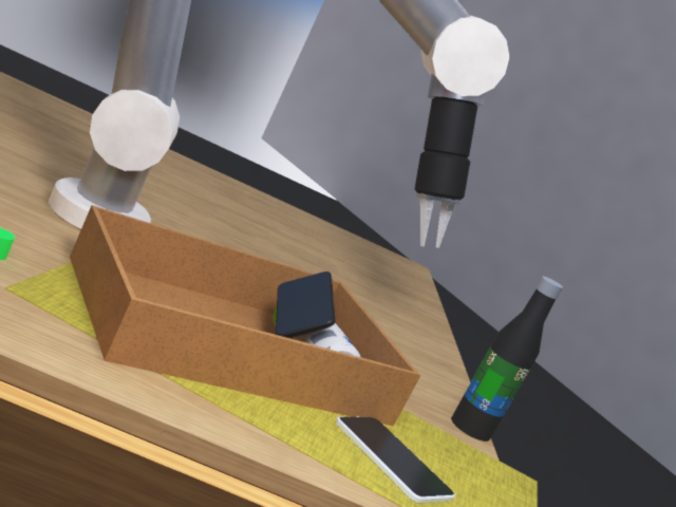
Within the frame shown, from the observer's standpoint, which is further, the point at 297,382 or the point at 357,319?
the point at 357,319

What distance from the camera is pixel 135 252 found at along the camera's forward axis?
1.250m

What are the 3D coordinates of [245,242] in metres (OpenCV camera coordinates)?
(-0.157, -0.019, 1.643)

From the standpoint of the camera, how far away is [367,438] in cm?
110.8

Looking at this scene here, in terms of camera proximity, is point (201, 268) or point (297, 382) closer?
point (297, 382)

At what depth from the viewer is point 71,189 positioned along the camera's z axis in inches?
53.66

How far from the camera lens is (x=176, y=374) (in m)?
1.050

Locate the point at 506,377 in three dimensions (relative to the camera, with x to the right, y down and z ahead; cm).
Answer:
(22.1, 16.2, 126.7)

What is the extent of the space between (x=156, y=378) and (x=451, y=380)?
57.3 cm

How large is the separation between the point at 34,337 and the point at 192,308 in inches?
11.19

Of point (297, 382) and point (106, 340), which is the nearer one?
point (106, 340)

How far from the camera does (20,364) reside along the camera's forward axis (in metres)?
0.935

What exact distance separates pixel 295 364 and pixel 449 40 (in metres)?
0.535

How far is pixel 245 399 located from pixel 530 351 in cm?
40.0

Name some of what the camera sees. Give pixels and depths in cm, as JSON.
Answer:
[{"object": "phone", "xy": [395, 459], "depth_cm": 109.1}, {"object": "bottle", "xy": [505, 365], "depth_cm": 126.4}]

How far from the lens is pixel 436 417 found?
1297 mm

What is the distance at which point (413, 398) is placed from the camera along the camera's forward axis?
132.3cm

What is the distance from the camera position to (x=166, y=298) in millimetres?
1237
